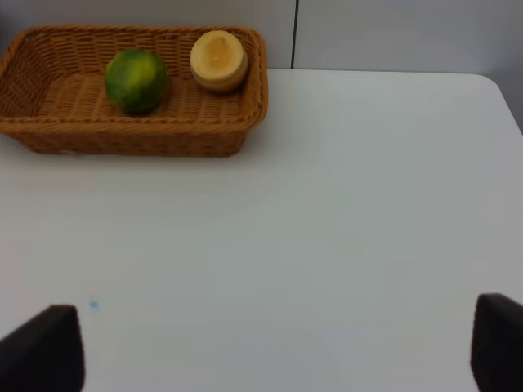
From the wrist camera view, how far is the tan basket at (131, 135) from the fingertips? In inches, please.
16 inches

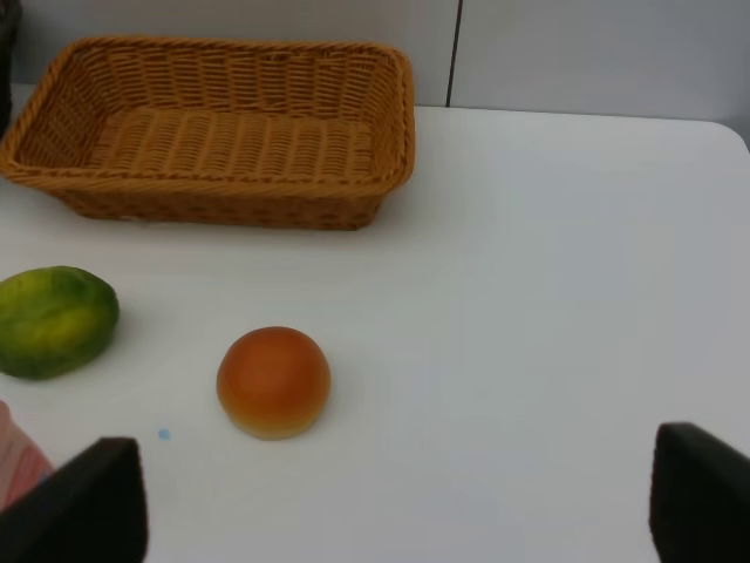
From the wrist camera view, how far is the peach-like fruit from the fingertips? In inches, please.
11 inches

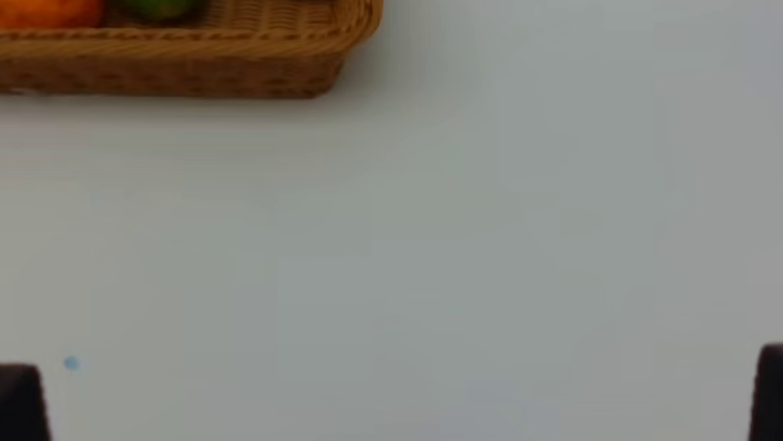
From the wrist camera view, how far is the tan basket at (153, 58) from the fingertips? In inches, please.
15 inches

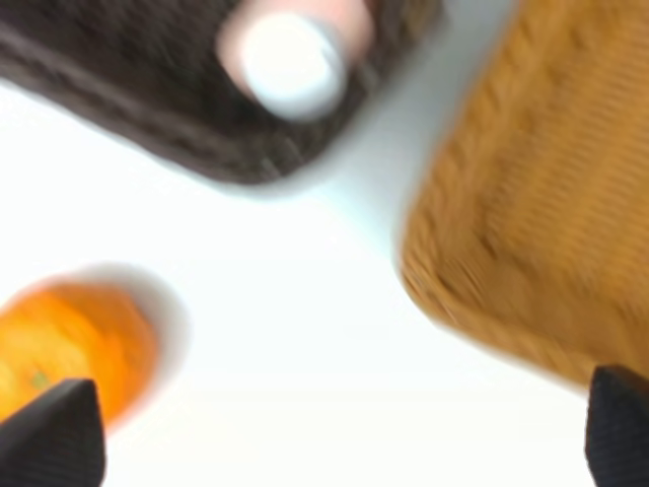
From the wrist camera view, how far is the tan basket at (527, 224) from the fingertips? In inches, please.
7 inches

